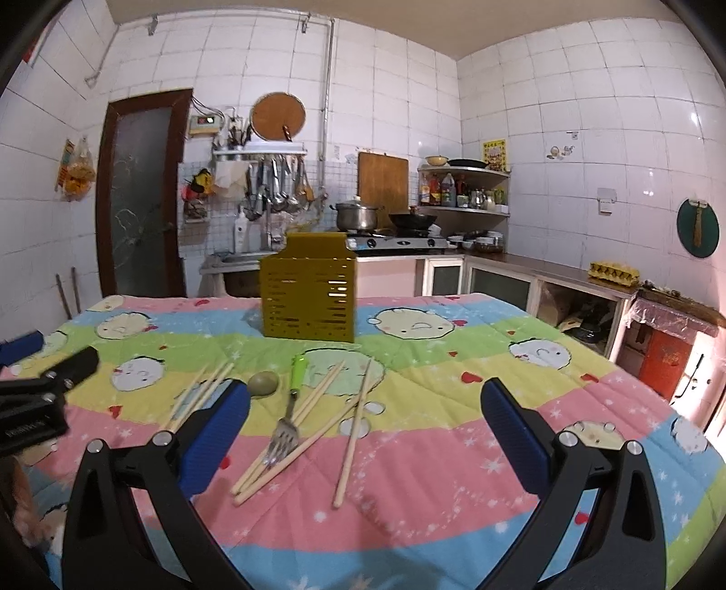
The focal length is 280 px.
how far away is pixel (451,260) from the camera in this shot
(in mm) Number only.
1697

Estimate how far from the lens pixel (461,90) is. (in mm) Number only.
2053

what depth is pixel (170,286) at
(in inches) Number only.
58.1

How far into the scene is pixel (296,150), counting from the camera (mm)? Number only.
1578

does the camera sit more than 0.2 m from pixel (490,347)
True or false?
true

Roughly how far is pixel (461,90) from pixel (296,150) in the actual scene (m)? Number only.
1.819

